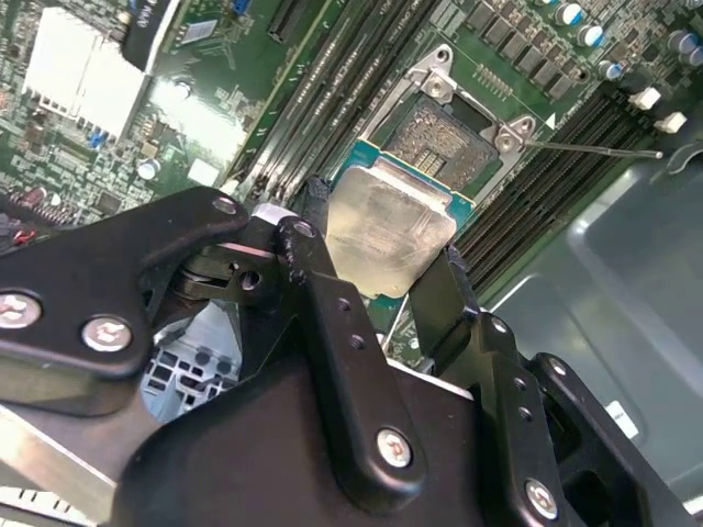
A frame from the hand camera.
Identify the one closer to the camera: the cpu located at column 390, row 225 or the spot at pixel column 331, row 144. the cpu located at column 390, row 225
is the spot at pixel column 223, row 418 further away than 10 cm from cam no
For the log: distance between the spot at pixel column 331, row 144 and the cpu located at column 390, row 225? 9.4 cm
How far away does the spot at pixel column 140, row 399 sit from the point where this was shot? 6.4 cm
Between the spot at pixel column 180, row 116 and the spot at pixel column 581, row 346, how far is it? 22.4 cm
Give me the direct distance from the spot at pixel column 223, row 418 to the spot at pixel column 311, row 136. 17.8 cm
